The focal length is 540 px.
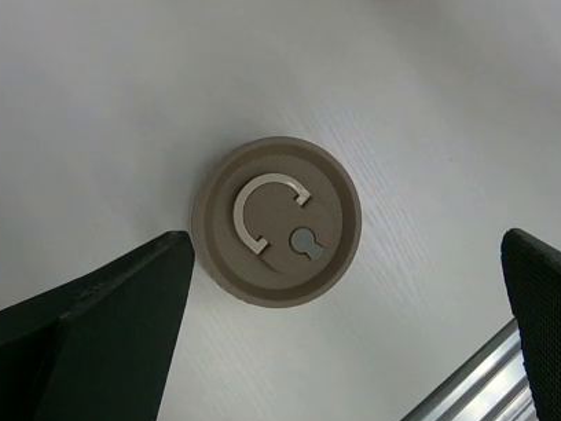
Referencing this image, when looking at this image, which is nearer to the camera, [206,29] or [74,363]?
[74,363]

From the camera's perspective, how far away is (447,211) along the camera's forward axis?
46.7cm

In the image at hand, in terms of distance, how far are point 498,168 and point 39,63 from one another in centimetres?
38.9

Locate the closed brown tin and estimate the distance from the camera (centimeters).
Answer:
(278, 222), 36.3 centimeters

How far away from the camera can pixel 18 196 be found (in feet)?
1.25

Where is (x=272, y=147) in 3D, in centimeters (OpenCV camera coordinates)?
(-0.4, -4.2, 36.3)

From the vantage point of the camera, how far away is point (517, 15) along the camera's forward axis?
1.623ft

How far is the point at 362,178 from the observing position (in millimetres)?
447

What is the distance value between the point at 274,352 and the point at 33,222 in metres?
0.20

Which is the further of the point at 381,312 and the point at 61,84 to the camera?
the point at 381,312

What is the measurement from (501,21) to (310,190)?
28.2 centimetres

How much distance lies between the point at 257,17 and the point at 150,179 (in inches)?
6.09

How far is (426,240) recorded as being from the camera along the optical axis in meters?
0.46

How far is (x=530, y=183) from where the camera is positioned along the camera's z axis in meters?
0.49

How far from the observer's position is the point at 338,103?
44.4 cm

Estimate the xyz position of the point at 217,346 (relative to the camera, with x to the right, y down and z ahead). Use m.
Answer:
(-0.045, 0.100, 0.413)

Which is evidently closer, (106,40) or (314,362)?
(106,40)

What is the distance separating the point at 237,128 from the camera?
42.1 cm
